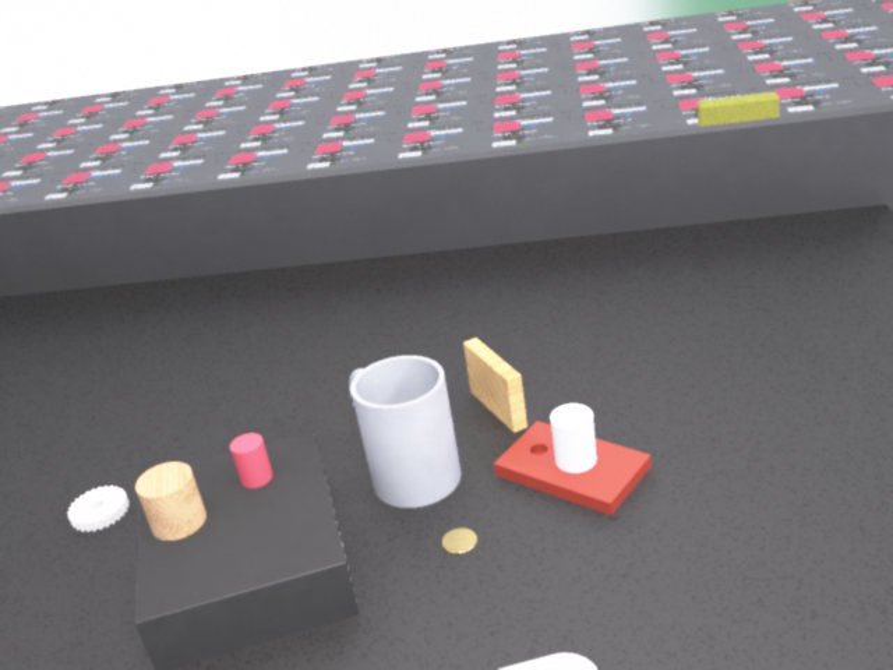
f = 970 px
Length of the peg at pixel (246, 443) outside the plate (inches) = 1.2
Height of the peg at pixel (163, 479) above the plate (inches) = 1.4
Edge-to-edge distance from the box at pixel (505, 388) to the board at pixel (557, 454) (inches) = 0.4
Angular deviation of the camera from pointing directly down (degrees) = 60
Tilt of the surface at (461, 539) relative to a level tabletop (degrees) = 0
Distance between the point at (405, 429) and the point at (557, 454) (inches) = 4.4
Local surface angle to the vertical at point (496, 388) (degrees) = 0
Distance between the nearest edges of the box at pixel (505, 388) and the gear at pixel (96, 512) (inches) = 11.3
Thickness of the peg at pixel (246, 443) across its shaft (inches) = 0.9
